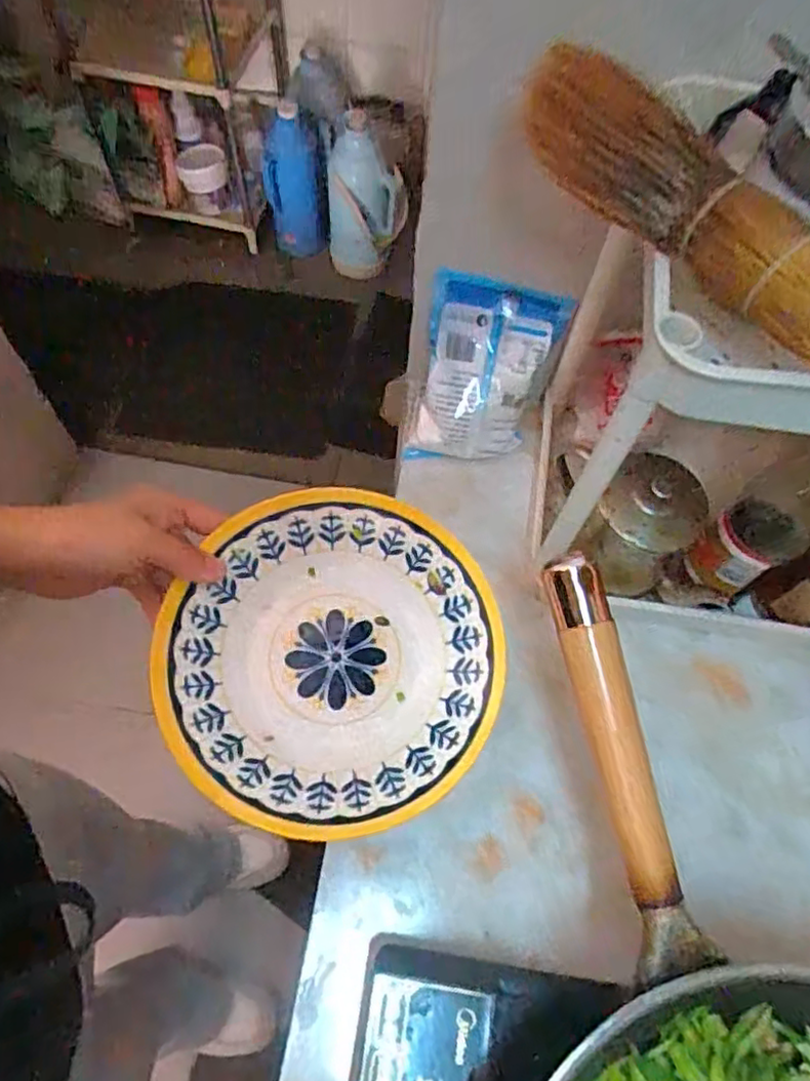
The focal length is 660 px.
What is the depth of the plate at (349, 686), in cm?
39.0
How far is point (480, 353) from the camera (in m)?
0.576
